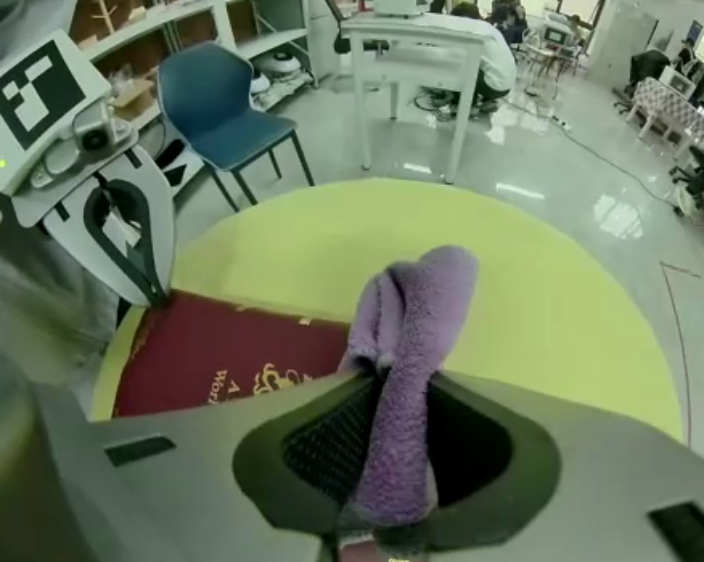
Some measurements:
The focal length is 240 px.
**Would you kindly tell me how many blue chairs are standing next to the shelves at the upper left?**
One blue chair

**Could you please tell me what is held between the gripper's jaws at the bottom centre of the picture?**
A purple cloth

**distance camera the point at [423, 299]**
Approximately 0.10 m

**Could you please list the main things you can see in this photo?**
There is a purple cloth, a dark red book, a round yellow table, a blue chair, a white table, shelves and some people in the background.

